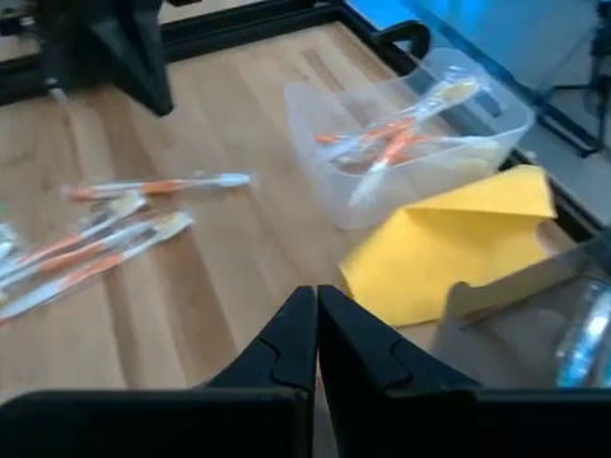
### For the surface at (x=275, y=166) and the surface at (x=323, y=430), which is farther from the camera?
surface at (x=275, y=166)

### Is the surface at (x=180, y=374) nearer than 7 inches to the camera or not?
Nope.

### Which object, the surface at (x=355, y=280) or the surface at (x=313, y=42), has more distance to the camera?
surface at (x=313, y=42)

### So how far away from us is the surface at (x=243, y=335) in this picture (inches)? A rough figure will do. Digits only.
13

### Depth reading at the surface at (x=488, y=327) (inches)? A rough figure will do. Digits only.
13

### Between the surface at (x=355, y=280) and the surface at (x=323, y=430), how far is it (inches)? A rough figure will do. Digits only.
4

